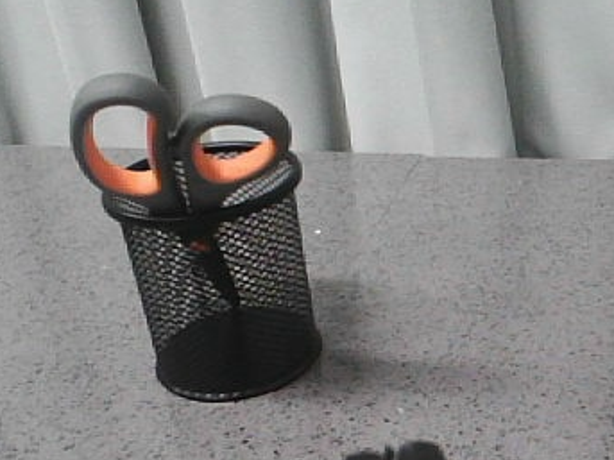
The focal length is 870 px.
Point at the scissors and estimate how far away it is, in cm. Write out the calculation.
Pixel: (185, 178)
Edge pixels: (70, 132), (267, 169)
Size in the image = √((267 − 70)² + (169 − 132)²) = 200 px
Physical size ≈ 7.1 cm
Depth = focal length × physical size / size in the image = 870 × 7.1 / 200 = 30.9 cm
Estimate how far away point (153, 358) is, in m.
0.445
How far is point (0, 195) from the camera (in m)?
0.657
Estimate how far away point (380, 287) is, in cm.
49.3
